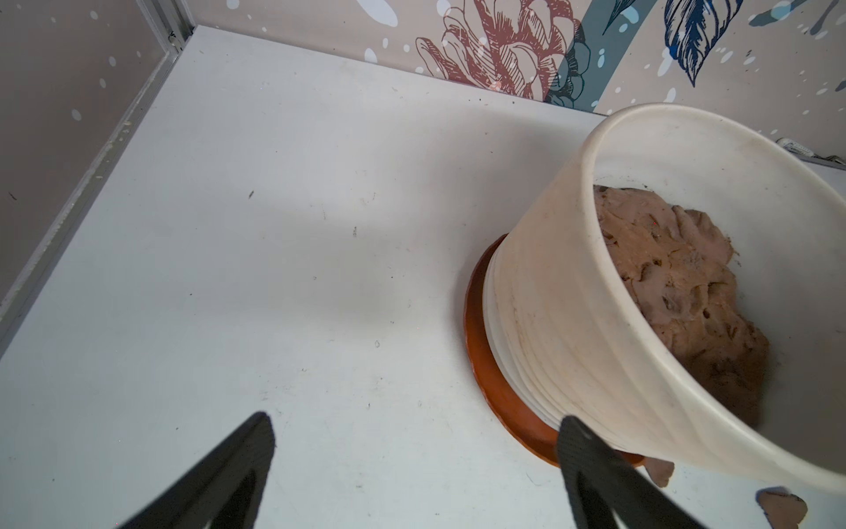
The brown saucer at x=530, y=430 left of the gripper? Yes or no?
No.
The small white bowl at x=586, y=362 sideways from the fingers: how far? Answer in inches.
Right 3.4 in.
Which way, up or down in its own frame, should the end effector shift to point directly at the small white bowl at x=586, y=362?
Down.
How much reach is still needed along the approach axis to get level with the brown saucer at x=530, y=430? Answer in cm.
~9.7 cm.
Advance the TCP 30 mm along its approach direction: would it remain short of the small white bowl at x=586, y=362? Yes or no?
Yes.
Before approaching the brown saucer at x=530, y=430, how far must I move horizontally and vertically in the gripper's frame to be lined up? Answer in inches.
Right 3.7 in and down 5.6 in.
